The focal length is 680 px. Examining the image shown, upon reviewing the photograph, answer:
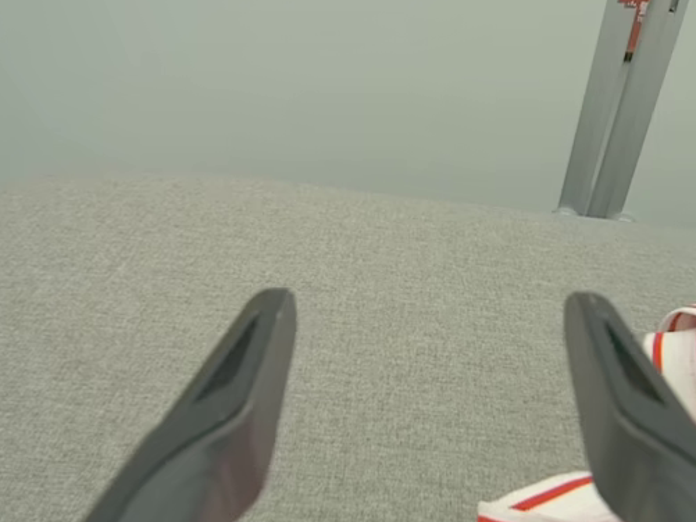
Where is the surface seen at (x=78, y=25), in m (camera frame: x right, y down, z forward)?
(-0.274, -0.242, 0.724)

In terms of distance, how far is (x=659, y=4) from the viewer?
0.648 meters

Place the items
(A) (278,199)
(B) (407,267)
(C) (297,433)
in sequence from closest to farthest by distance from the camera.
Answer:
(C) (297,433) < (B) (407,267) < (A) (278,199)

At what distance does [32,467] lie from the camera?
0.244m

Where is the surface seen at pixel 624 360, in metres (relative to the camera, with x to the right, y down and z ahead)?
(0.037, 0.013, 0.087)

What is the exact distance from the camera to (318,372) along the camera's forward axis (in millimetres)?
286

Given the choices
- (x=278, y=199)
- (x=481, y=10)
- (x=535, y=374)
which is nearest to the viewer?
(x=535, y=374)

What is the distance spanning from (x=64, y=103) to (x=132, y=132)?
76 millimetres

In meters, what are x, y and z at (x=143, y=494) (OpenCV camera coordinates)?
(-0.020, 0.024, 0.070)

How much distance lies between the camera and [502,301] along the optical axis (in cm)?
33.9

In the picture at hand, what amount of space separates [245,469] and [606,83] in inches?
27.74

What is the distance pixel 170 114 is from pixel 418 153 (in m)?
0.275

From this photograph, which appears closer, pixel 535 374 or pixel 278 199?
pixel 535 374

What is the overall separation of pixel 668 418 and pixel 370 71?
26.51 inches

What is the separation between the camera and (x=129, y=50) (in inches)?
28.77

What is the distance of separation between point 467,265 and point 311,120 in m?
0.419

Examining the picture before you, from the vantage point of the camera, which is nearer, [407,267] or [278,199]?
[407,267]

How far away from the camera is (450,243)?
1.288ft

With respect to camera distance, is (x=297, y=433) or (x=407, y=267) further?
(x=407, y=267)

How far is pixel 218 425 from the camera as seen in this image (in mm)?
78

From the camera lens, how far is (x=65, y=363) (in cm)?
29.2

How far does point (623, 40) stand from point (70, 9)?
1.848ft

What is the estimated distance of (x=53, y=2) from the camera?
714mm
